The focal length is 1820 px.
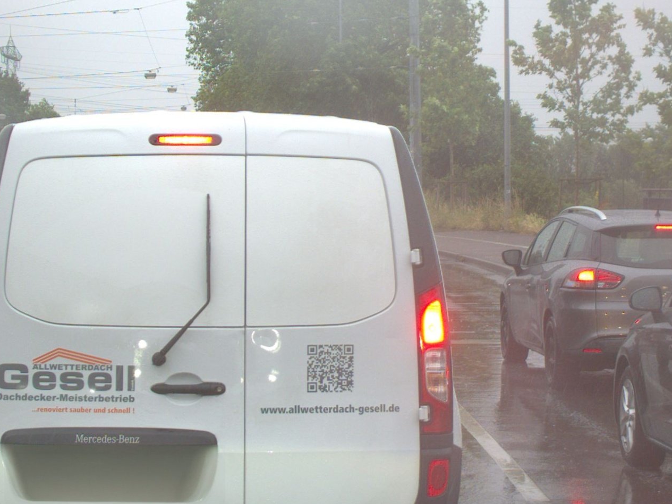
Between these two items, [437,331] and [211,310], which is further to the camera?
[437,331]

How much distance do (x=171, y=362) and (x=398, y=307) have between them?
0.74 meters

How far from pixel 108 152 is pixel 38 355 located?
0.68 meters

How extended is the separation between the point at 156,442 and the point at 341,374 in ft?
2.04

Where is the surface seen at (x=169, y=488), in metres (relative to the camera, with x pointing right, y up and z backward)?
(-0.53, -0.74, -5.76)

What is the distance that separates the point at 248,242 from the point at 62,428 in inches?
32.5

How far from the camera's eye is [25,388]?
18.9 ft

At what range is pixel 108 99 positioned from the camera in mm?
5779

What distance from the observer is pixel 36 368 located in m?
5.79

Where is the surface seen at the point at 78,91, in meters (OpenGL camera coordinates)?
(-0.81, 0.50, -5.72)

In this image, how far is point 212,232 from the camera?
19.0 feet

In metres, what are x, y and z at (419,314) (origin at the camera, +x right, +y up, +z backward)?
(0.27, -0.20, -5.85)

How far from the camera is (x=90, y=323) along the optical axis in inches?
227

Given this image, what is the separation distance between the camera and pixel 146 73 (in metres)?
5.76

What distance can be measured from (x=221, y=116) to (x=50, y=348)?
2.99 ft

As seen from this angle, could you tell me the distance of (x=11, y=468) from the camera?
5753mm

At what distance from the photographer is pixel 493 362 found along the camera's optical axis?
5.87 meters

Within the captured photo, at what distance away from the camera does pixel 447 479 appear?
583 centimetres

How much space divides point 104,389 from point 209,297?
0.44m

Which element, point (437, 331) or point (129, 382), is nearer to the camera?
point (129, 382)

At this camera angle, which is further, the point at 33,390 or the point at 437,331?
the point at 437,331
